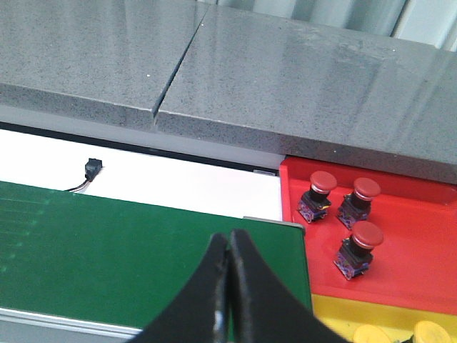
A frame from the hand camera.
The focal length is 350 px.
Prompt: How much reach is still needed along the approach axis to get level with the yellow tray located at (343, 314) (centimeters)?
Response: 23.2 cm

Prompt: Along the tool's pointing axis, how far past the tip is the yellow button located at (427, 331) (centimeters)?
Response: 16.9 cm

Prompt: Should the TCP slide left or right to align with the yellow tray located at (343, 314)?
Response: right

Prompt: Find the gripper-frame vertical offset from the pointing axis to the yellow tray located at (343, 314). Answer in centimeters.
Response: down by 24.3 cm

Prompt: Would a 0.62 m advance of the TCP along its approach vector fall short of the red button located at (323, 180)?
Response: nope

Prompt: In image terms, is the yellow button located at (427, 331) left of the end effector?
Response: nope

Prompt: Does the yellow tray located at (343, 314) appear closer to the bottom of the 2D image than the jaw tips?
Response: yep

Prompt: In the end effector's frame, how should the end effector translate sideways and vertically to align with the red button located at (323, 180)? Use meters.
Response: right by 0.131 m, down by 0.126 m

